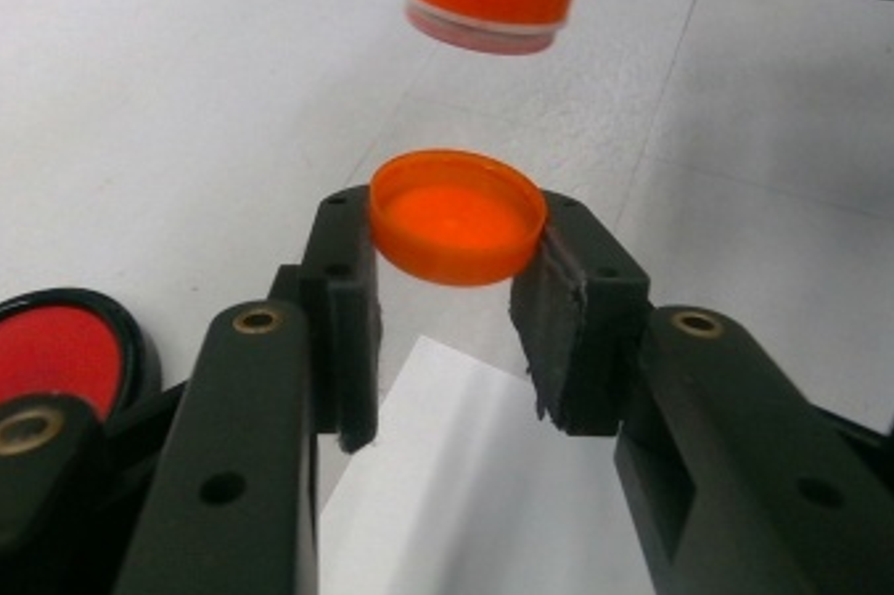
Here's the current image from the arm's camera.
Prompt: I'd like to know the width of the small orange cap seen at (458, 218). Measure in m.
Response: Approximately 0.031 m.

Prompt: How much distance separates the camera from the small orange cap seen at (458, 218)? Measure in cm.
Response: Its depth is about 10.5 cm.

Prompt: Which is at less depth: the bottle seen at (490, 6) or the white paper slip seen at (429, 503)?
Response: The bottle is closest.

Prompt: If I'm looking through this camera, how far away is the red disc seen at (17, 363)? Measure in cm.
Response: 16.1 cm.

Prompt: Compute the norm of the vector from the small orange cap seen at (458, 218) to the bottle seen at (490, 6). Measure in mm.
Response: approx 36 mm

